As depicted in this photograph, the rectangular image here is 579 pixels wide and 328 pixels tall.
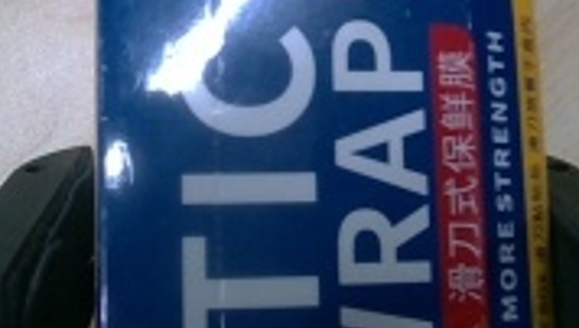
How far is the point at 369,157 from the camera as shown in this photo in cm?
6.9

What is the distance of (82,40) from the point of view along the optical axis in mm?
117

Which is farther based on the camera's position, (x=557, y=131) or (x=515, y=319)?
(x=557, y=131)

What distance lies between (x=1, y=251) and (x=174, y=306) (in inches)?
0.80

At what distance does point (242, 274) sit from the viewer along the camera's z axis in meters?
0.060

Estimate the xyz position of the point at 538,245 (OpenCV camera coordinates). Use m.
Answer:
(0.023, 0.008, 0.068)

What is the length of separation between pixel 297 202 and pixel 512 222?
0.068ft

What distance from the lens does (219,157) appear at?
0.060 metres

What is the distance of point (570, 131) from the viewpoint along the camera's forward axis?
14.2cm

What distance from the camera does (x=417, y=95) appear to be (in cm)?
7.5

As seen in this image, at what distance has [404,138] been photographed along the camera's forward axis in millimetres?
74

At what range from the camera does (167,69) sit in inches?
2.36

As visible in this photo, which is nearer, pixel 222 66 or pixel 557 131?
pixel 222 66

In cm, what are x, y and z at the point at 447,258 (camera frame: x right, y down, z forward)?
(1.5, 0.9, 7.0)

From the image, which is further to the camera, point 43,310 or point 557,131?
point 557,131

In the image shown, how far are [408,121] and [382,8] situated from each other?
12 mm

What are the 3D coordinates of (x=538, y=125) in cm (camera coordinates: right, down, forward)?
(2.3, -0.4, 6.9)

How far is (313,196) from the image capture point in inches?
2.44

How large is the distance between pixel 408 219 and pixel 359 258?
12mm
